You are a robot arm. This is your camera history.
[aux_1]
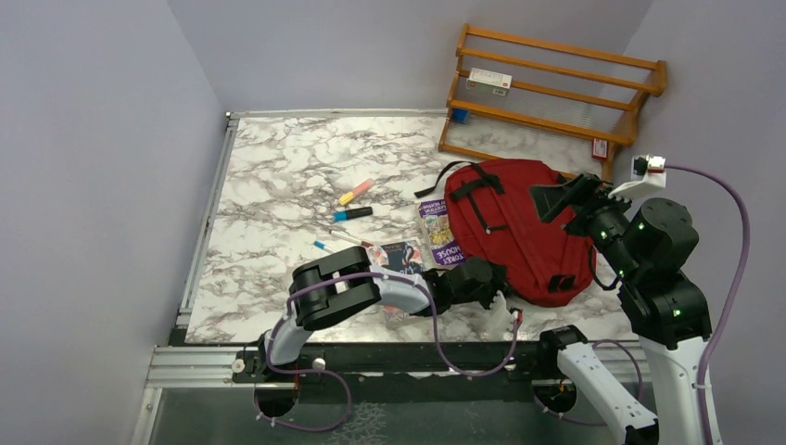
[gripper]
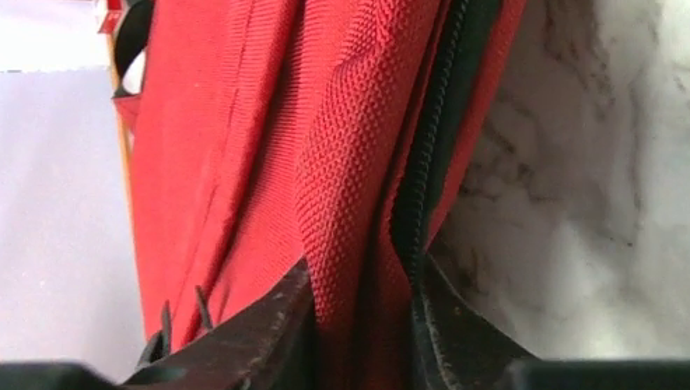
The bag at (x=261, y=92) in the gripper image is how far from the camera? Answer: 181 mm
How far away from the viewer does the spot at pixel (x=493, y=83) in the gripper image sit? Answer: 128 mm
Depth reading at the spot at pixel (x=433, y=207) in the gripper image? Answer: 125 mm
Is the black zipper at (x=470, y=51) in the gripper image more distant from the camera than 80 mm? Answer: yep
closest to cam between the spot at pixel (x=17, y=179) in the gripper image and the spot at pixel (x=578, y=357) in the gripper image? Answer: the spot at pixel (x=578, y=357) in the gripper image
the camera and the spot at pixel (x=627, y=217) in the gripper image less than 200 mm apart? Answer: yep
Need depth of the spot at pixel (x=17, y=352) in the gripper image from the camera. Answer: 618 mm
